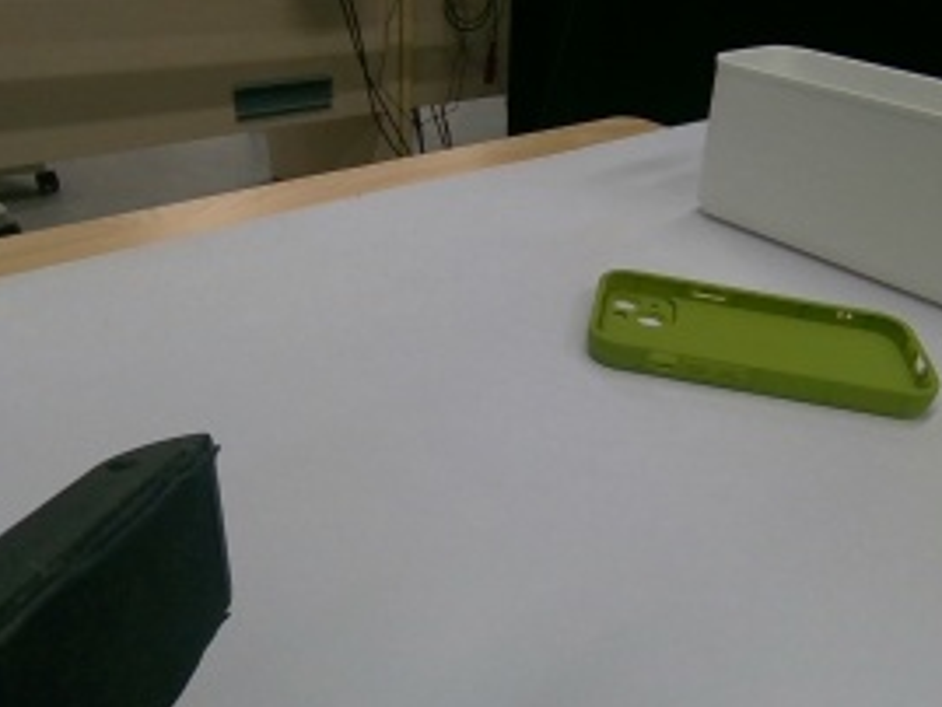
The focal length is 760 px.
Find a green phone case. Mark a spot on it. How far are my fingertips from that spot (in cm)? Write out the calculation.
Where the fingertips would meet: pixel (580, 463), depth ≈ 11.4 cm
Green phone case: pixel (838, 355), depth ≈ 35.3 cm
Ahead = object depth - fingertip depth = 35.3 - 11.4 = 23.9 cm
Right of the fingertips ≈ 14.1 cm
Down from the fingertips ≈ -3.4 cm
Straight-line distance = sqrt(ahead^2 + right^2 + down^2) = sqrt(23.9^2 + 14.1^2 + (-3.4)^2) = 28.0 cm
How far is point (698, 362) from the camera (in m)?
0.32
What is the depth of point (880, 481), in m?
0.28
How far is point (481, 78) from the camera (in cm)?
178.3
